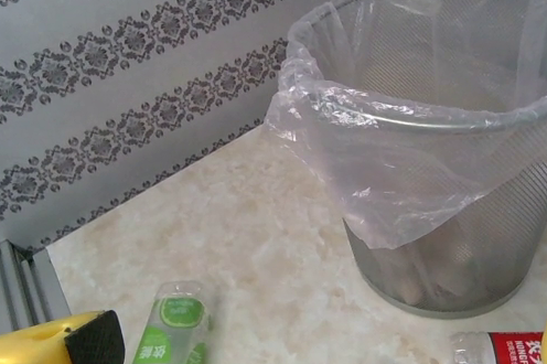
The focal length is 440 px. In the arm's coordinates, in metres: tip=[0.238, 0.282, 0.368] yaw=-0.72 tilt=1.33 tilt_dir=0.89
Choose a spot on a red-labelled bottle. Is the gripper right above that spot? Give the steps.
Red-labelled bottle: pixel (506, 363)
Where the gripper would land: below the image
Error right in the image ≈ 0.107 m
Error up in the image ≈ 0.126 m
Image right, in the arm's axes = (cos(yaw), sin(yaw)) = (cos(-0.72), sin(-0.72)) = (0.752, -0.659)
Image up, in the arm's axes = (-sin(yaw), cos(yaw)) = (0.659, 0.752)
Move = error right · image right + error up · image up = 0.107 · (0.752, -0.659) + 0.126 · (0.659, 0.752) = (0.163, 0.024) m
New position = tip + move = (0.238, 0.282) + (0.163, 0.024) = (0.401, 0.306) m
Length of the move = √(0.163² + 0.024²) = 0.165 m
Lined up (within 0.02 m)? 0.165 ≥ 0.02, so no
